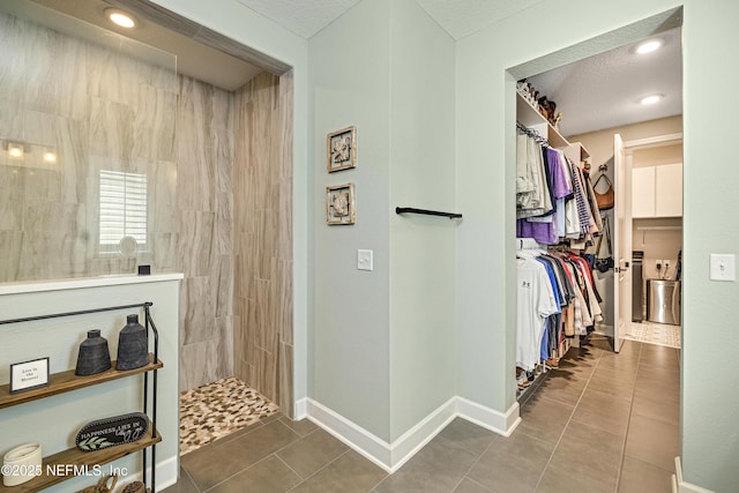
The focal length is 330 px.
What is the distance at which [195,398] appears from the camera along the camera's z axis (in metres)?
2.59

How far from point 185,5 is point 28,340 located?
1737mm

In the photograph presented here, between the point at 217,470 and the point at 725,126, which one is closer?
the point at 725,126

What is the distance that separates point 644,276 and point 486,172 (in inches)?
187

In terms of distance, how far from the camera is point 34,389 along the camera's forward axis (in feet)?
4.07

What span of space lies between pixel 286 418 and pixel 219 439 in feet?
1.41

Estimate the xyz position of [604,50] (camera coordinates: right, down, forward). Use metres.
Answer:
(1.32, -1.10, 1.84)

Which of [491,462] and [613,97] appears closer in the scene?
[491,462]

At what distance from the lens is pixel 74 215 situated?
1658 mm

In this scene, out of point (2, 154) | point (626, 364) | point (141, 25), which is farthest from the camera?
point (626, 364)

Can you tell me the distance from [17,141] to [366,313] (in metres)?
1.90

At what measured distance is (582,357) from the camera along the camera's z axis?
346 centimetres

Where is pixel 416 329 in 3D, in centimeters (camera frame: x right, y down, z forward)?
(28, 50, 196)

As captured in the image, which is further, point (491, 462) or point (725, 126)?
point (491, 462)

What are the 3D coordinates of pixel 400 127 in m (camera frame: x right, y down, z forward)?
(0.17, -0.66, 1.82)

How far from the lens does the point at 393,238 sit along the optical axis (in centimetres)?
178

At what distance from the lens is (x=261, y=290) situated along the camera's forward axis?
8.69ft

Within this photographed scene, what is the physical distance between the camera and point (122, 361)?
4.64 ft

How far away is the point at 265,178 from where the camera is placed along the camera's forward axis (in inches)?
104

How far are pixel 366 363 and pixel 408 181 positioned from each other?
3.54ft

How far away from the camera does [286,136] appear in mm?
2271

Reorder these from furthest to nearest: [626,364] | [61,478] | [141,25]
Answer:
[626,364]
[141,25]
[61,478]

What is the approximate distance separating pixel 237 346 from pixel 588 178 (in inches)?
163
